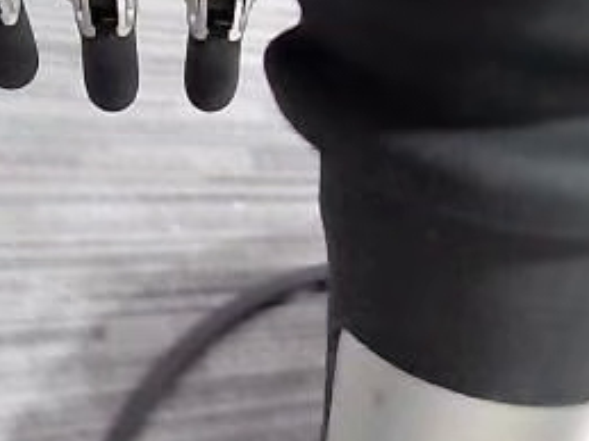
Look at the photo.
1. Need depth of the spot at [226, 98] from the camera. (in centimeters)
Around 19.9 centimeters
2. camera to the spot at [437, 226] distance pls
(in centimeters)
Around 6.5 centimeters
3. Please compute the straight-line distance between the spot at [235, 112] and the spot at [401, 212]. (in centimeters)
Around 75.3 centimeters
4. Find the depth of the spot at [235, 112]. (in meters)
Around 0.804 meters
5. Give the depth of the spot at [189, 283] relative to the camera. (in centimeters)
Around 68.3 centimeters
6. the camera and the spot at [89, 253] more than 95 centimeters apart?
No
